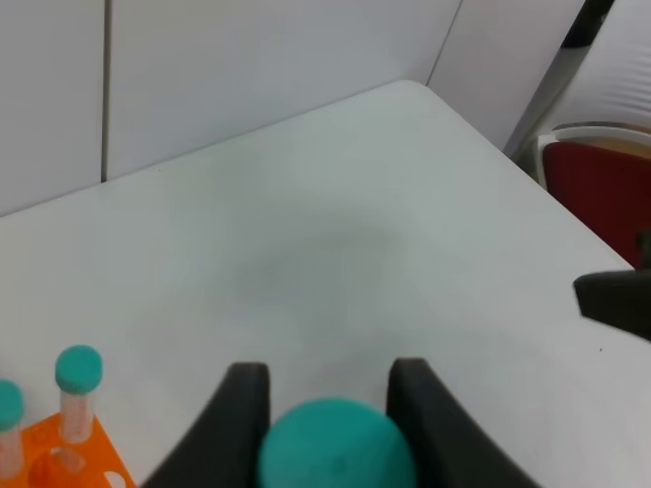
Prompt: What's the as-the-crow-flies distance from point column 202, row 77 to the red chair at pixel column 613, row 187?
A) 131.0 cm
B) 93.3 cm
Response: B)

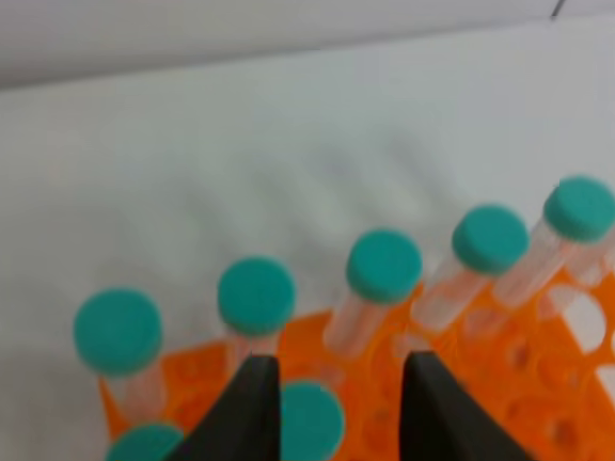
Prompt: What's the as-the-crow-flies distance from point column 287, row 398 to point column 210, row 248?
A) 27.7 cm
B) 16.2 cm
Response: B)

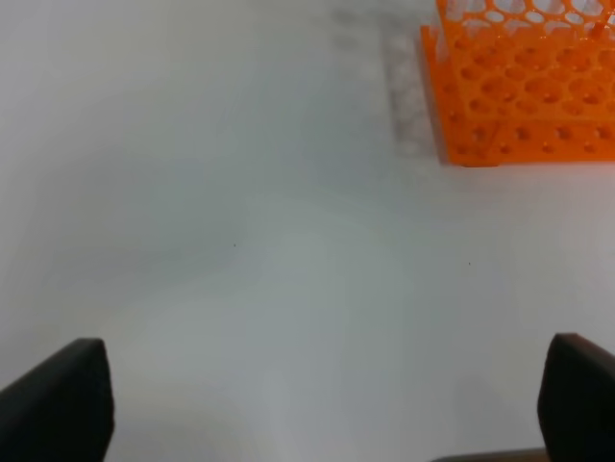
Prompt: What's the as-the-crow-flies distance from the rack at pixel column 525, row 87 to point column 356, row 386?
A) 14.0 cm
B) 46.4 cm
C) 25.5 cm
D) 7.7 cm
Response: C)

